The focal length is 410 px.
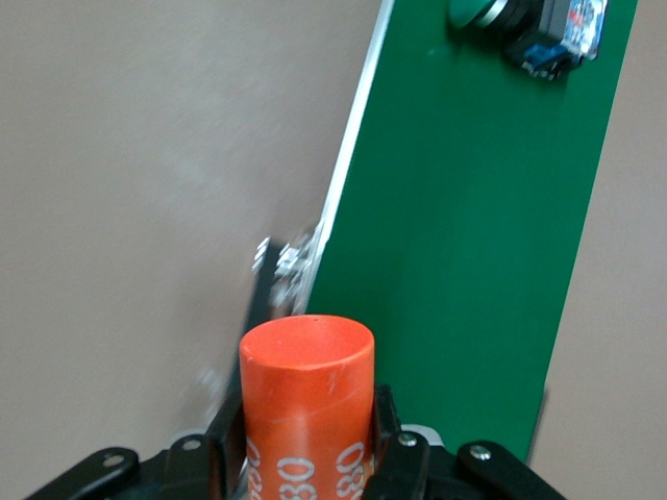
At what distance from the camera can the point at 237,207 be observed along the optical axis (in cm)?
26.1

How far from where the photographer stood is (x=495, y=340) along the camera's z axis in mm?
222

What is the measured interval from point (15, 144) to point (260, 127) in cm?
14.1

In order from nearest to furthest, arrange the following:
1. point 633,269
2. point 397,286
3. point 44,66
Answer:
point 397,286 < point 44,66 < point 633,269

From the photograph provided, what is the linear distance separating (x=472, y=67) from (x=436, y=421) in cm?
19.3

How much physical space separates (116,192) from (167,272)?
57 millimetres

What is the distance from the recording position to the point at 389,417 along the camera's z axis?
0.433ft

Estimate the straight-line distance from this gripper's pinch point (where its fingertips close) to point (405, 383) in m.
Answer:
0.067

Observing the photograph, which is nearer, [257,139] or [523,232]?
[523,232]

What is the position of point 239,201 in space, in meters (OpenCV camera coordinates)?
(-0.063, -0.034, 0.262)

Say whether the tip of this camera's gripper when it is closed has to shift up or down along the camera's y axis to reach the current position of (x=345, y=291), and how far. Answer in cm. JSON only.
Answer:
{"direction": "up", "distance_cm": 4.4}

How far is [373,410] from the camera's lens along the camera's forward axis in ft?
0.450

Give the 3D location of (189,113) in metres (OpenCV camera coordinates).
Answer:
(-0.093, -0.090, 0.254)

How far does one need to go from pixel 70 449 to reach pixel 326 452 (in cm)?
20.6

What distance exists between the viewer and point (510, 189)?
22.4 cm

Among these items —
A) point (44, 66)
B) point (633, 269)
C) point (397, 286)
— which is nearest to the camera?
point (397, 286)

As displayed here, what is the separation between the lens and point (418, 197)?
0.698 ft

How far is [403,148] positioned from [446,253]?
0.060 metres

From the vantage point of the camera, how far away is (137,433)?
9.74 inches

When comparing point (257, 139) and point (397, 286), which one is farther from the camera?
point (257, 139)

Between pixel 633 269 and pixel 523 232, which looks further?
pixel 633 269

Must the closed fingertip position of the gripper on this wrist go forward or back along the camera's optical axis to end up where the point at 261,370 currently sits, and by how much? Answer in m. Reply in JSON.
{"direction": "back", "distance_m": 0.047}

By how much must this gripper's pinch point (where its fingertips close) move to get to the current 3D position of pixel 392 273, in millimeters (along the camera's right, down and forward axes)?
(39, -52, 45)

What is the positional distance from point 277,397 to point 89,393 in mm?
187

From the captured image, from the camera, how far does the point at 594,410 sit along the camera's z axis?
32.6 cm

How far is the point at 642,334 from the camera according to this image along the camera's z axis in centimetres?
33.7

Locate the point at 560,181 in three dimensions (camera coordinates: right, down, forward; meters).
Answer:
(0.128, -0.042, 0.230)
